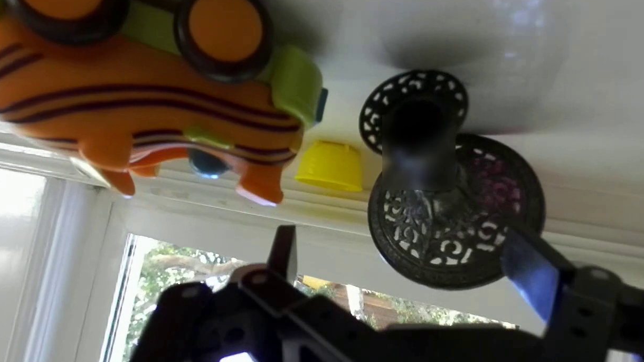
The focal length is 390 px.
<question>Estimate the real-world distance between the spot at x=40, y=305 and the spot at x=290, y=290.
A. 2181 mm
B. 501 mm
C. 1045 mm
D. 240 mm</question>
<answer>B</answer>
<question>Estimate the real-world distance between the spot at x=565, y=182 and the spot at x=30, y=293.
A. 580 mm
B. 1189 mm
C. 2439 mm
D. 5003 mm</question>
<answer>A</answer>
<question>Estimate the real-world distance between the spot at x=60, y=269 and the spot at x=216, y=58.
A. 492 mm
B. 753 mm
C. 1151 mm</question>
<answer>A</answer>
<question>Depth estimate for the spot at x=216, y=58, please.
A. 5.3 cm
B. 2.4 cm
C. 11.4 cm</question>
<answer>C</answer>
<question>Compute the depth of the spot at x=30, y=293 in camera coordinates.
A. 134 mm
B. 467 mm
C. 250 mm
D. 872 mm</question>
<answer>B</answer>
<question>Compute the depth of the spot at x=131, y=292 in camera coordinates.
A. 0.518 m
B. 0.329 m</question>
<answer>A</answer>
